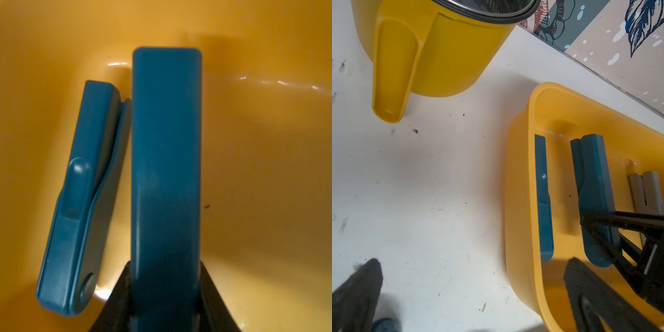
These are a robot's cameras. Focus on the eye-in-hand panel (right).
remaining stroke from the gripper tips to the grey plier located at x=646, y=193: 21.4 cm
